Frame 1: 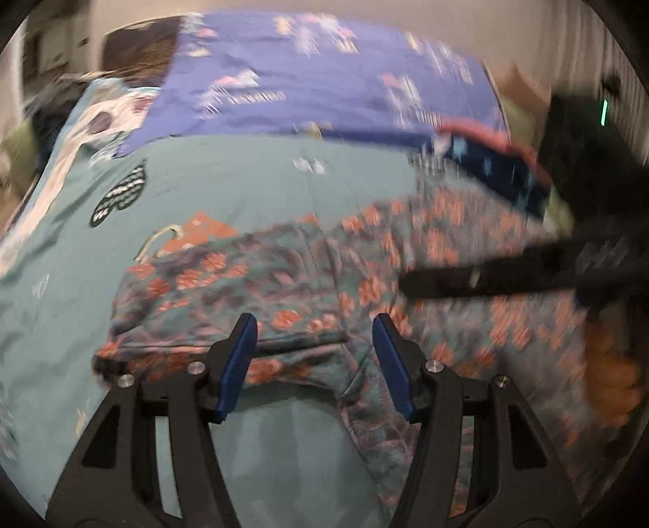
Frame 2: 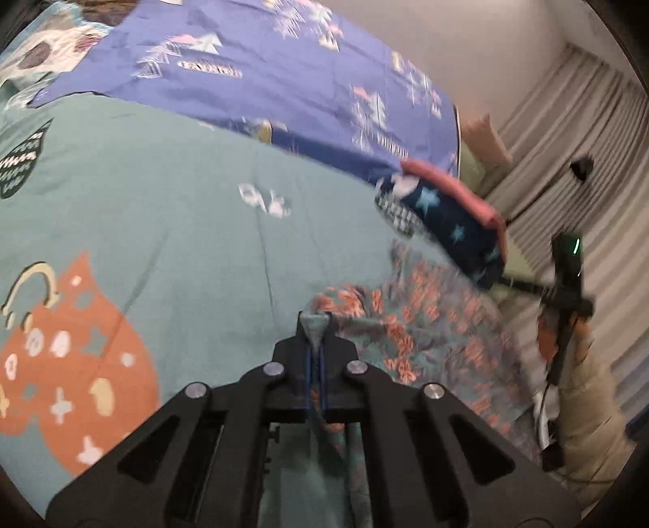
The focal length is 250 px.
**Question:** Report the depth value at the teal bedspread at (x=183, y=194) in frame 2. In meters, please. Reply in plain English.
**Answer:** Its depth is about 0.167 m.

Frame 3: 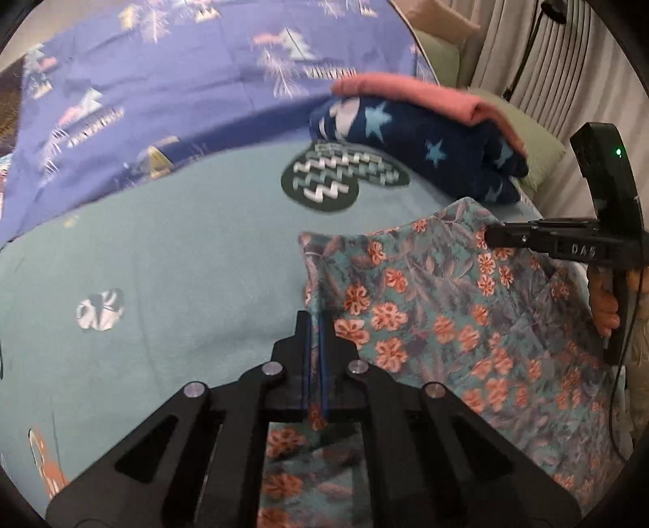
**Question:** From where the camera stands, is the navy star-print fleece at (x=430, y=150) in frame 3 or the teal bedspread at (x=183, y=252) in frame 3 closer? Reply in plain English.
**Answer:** The nearer one is the teal bedspread.

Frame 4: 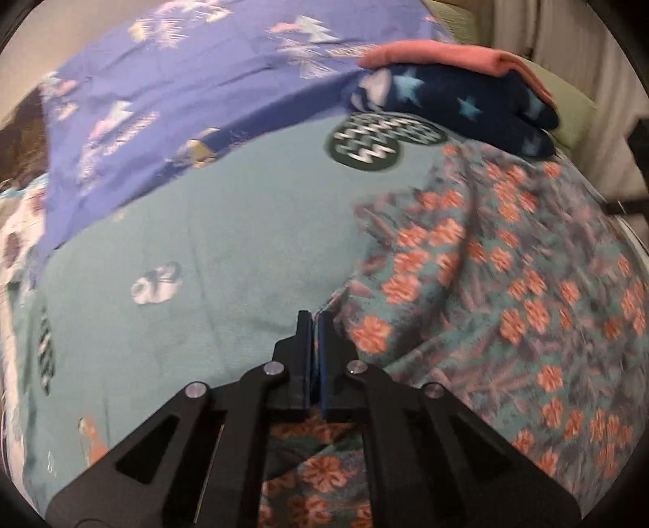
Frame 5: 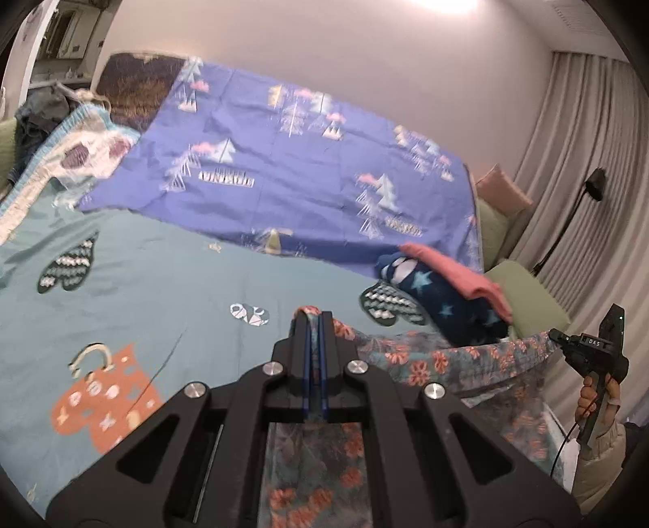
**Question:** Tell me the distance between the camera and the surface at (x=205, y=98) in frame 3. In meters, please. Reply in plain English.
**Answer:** I'd estimate 0.387 m.

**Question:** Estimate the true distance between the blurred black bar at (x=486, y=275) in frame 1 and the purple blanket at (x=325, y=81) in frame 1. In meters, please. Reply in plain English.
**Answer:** Looks like 0.830 m.

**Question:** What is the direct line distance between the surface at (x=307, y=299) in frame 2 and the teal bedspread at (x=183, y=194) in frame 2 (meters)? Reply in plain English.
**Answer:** Looks like 0.121 m.

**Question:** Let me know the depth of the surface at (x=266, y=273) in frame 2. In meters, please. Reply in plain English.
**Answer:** Its depth is about 0.158 m.

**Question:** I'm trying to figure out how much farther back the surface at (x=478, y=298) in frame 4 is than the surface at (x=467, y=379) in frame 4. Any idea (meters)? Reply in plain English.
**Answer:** The surface at (x=478, y=298) in frame 4 is farther by 0.022 m.

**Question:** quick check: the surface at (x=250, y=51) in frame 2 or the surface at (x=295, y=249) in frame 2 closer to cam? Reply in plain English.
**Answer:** Looks like the surface at (x=295, y=249) in frame 2.

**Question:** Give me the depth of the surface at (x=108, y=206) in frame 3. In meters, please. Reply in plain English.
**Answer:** Around 0.188 m.

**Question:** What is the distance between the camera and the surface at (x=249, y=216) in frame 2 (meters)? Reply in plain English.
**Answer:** It's roughly 0.183 m from the lens.

